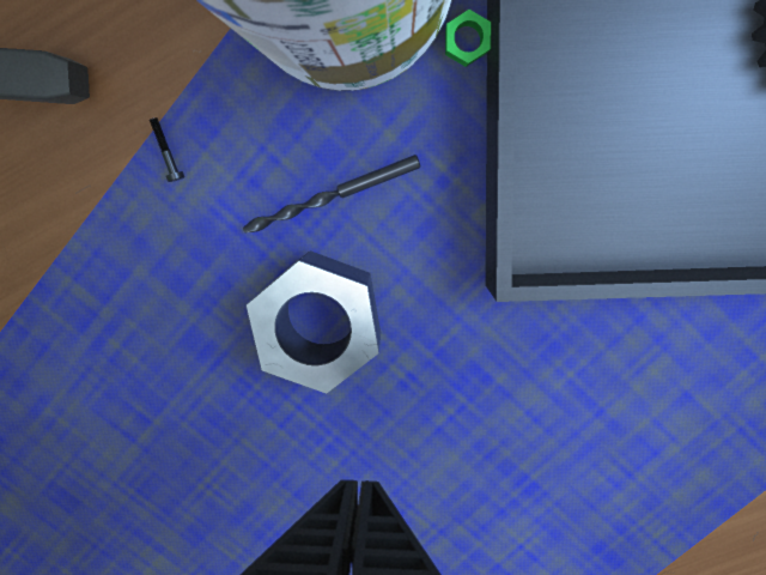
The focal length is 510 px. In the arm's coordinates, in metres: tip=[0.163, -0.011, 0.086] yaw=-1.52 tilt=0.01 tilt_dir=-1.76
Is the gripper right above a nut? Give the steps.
Nut: pixel (305, 353)
Where the gripper would land: (371, 400)
Offset right in the picture ≈ -0.022 m
Offset up in the picture ≈ 0.022 m
Picture right, in the arm's axes = (cos(yaw), sin(yaw)) = (cos(-1.52), sin(-1.52)) = (0.051, -0.999)
Picture up, in the arm's axes = (-sin(yaw), cos(yaw)) = (0.999, 0.051)
Move = offset right × picture right + offset up × picture up = -0.022 × (0.051, -0.999) + 0.022 × (0.999, 0.051) = (0.021, 0.023) m
Goal = tip + move = (0.163, -0.011) + (0.021, 0.023) = (0.184, 0.012) m
Length of the move = √(0.021² + 0.023²) = 0.031 m
Lined up (within 0.02 m)? 0.031 ≥ 0.02, so no
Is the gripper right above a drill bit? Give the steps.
Drill bit: pixel (340, 191)
Where the gripper would land: (371, 400)
Offset right in the picture ≈ -0.010 m
Offset up in the picture ≈ 0.076 m
Picture right, in the arm's axes = (cos(yaw), sin(yaw)) = (cos(-1.52), sin(-1.52)) = (0.051, -0.999)
Picture up, in the arm's axes = (-sin(yaw), cos(yaw)) = (0.999, 0.051)
Move = offset right × picture right + offset up × picture up = -0.010 × (0.051, -0.999) + 0.076 × (0.999, 0.051) = (0.075, 0.014) m
Goal = tip + move = (0.163, -0.011) + (0.075, 0.014) = (0.238, 0.003) m
Length of the move = √(0.075² + 0.014²) = 0.076 m
Lined up (within 0.02 m)? 0.076 ≥ 0.02, so no
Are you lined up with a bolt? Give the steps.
Bolt: pixel (165, 152)
Where the gripper would land: (371, 400)
Offset right in the picture ≈ -0.067 m
Offset up in the picture ≈ 0.087 m
Picture right, in the arm's axes = (cos(yaw), sin(yaw)) = (cos(-1.52), sin(-1.52)) = (0.051, -0.999)
Picture up, in the arm's axes = (-sin(yaw), cos(yaw)) = (0.999, 0.051)
Move = offset right × picture right + offset up × picture up = -0.067 × (0.051, -0.999) + 0.087 × (0.999, 0.051) = (0.083, 0.071) m
Goal = tip + move = (0.163, -0.011) + (0.083, 0.071) = (0.246, 0.060) m
Length of the move = √(0.083² + 0.071²) = 0.109 m
Lined up (within 0.02 m)? 0.109 ≥ 0.02, so no
